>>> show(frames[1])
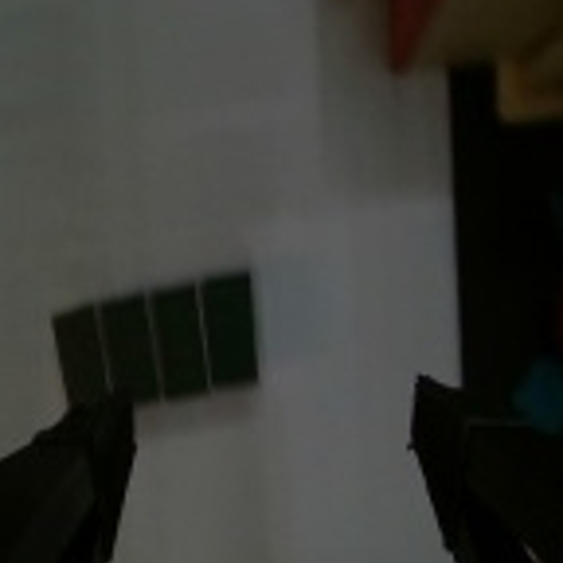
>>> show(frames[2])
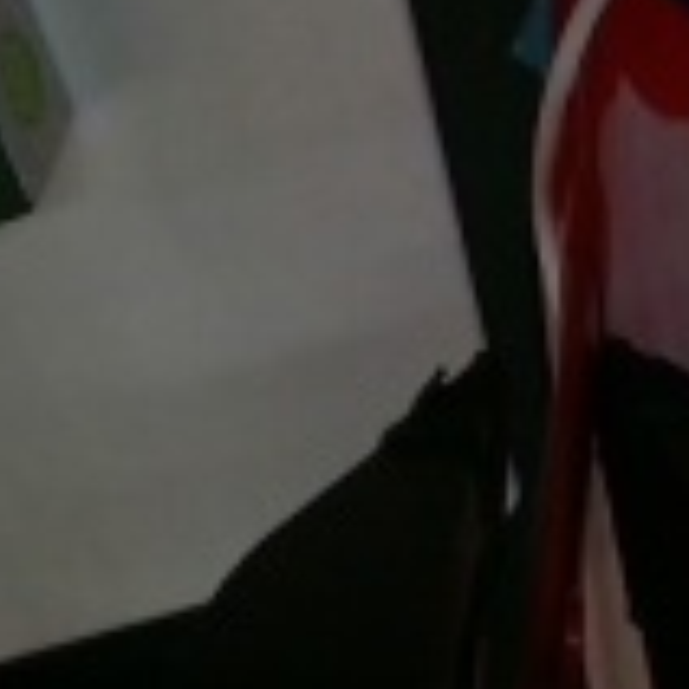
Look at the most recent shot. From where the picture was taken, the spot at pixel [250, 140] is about 11.3in away.
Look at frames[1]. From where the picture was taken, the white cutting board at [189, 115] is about 11.3in away.
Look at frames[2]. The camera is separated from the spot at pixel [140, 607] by 14.8in.
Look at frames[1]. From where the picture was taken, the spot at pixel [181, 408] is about 11.5in away.
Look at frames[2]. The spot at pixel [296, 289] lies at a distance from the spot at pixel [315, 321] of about 0.4in.
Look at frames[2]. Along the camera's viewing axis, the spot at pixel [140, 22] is 10.6in out.
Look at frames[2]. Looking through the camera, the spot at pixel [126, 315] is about 12.4in away.
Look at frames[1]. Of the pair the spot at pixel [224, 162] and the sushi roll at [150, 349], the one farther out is the spot at pixel [224, 162].
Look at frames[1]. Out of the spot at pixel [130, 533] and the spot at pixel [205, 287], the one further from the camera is the spot at pixel [130, 533].
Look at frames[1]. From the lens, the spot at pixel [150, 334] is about 9.9in away.
